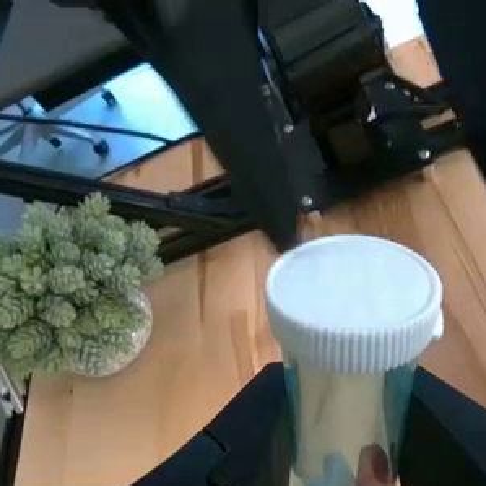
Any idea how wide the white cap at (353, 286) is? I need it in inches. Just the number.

1.0

